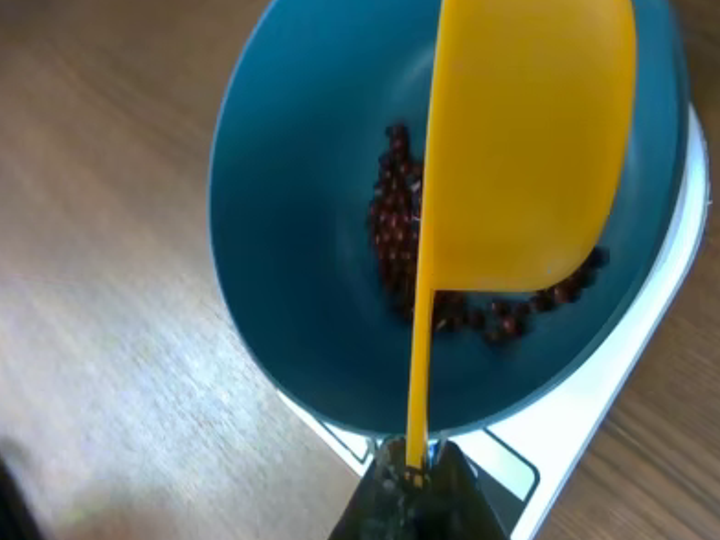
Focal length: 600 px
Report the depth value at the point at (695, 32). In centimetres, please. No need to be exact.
The depth is 22 cm.
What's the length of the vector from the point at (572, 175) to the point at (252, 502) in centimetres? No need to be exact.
About 31 cm, straight-line.
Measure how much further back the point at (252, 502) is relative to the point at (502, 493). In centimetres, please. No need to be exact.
12 cm more distance.
